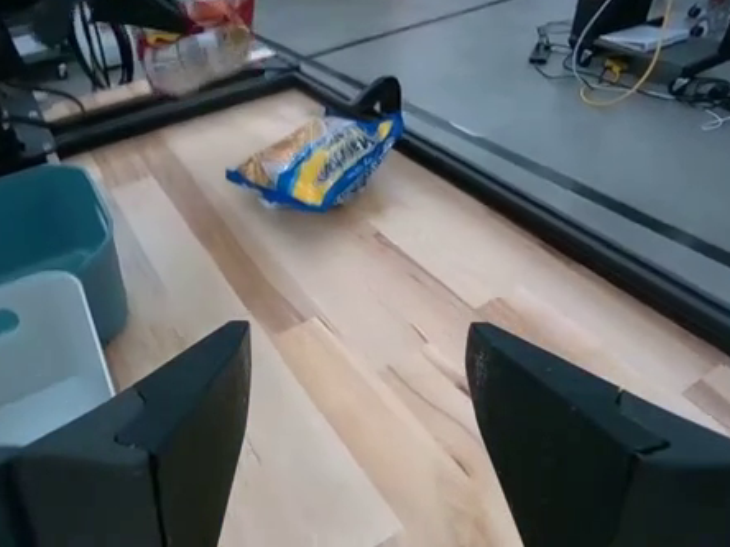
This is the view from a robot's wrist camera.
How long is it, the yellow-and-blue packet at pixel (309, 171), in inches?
About 6.0in.
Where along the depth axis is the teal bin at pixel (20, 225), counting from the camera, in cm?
About 43.5cm.
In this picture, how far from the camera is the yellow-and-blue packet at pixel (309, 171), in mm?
About 451mm.
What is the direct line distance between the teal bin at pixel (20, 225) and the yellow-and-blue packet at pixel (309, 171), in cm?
About 24.3cm.
